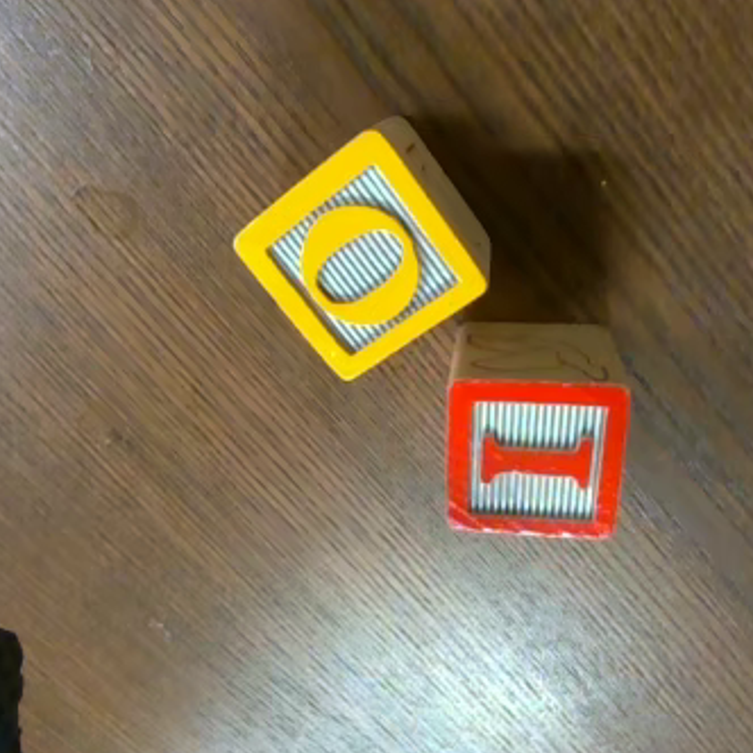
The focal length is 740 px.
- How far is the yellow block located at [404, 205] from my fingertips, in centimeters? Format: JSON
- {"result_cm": 6.6}
